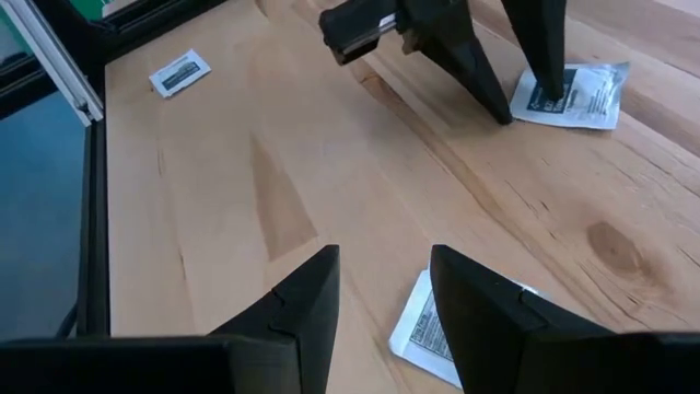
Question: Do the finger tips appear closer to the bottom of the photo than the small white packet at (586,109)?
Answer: Yes

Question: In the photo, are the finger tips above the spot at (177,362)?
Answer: Yes

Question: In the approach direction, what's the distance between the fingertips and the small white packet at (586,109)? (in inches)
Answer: 4.3 inches

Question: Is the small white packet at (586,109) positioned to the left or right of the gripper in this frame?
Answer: Right

